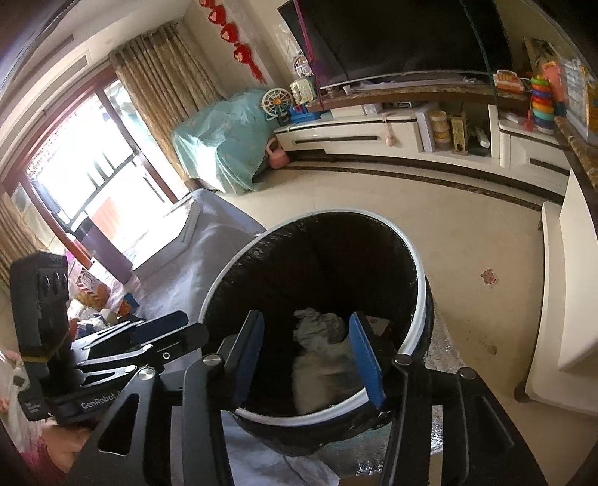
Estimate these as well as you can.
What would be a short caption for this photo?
Gripper over a lined trash bin in a living room
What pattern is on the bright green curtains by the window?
The curtains are brownish-tan, not bright green.
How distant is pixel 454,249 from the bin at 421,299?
0.68m.
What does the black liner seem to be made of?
Thin plastic
